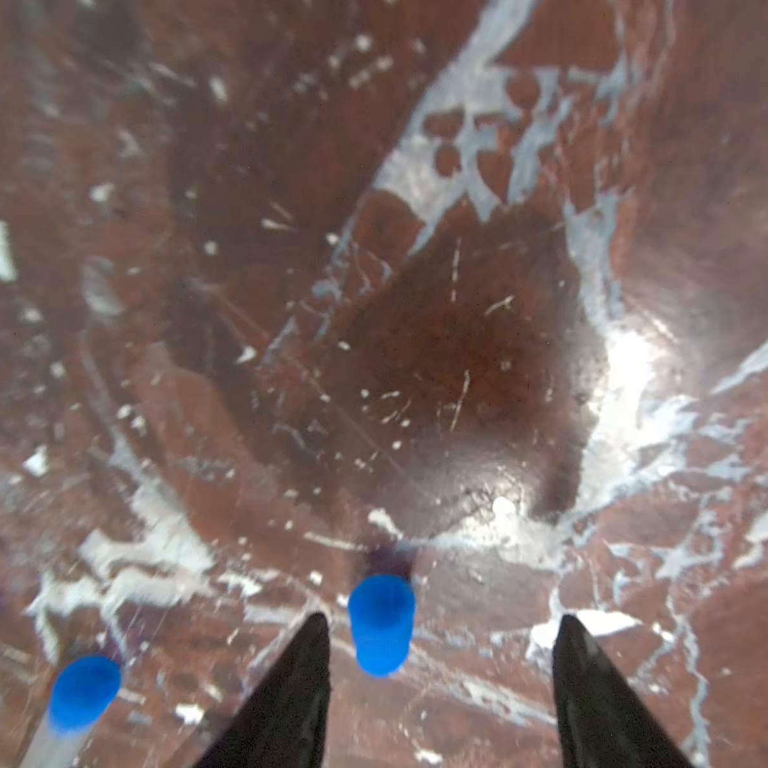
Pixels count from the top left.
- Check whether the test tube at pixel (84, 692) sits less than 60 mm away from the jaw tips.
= no
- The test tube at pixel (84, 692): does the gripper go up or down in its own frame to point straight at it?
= down
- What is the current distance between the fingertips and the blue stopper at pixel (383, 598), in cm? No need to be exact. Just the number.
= 2
